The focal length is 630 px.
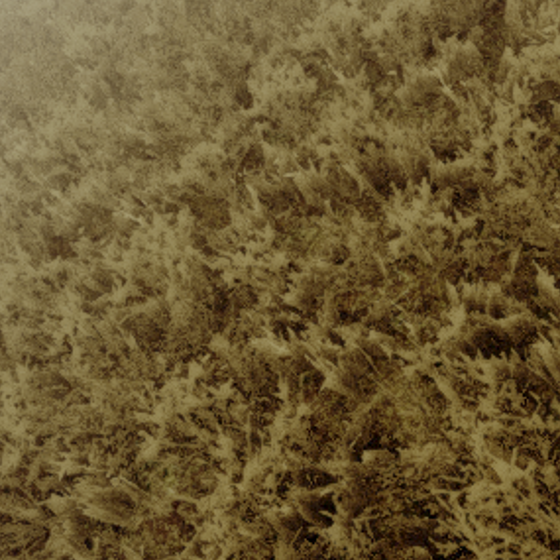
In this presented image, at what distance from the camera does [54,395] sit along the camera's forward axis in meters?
4.26

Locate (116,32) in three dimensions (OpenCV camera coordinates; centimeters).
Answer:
(-168, -254, 633)

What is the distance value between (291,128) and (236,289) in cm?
128

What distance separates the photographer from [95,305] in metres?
4.37

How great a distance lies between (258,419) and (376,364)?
0.71m

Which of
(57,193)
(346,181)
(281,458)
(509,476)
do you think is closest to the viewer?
(509,476)

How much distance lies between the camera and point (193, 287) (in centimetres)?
393

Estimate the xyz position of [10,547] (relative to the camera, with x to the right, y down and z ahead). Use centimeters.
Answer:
(-155, 153, 361)

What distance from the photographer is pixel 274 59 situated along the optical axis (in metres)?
4.76

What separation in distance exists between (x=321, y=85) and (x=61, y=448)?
3.16 metres

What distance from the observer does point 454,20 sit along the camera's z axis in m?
4.25

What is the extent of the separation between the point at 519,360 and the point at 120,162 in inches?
138

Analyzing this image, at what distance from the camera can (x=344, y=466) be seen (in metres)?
2.97

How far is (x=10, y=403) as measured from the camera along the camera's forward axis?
359 centimetres

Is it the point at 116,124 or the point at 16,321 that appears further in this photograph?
the point at 116,124

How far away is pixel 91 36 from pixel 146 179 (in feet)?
6.51

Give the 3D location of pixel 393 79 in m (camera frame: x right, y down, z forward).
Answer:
(0.81, -1.43, 4.46)

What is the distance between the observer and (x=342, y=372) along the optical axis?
132 inches

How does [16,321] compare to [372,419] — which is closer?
[372,419]

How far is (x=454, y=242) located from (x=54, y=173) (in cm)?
340

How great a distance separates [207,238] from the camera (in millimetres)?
3869

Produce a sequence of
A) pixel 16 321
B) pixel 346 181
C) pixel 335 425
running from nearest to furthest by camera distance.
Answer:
pixel 335 425, pixel 346 181, pixel 16 321

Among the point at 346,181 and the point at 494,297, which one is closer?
the point at 494,297
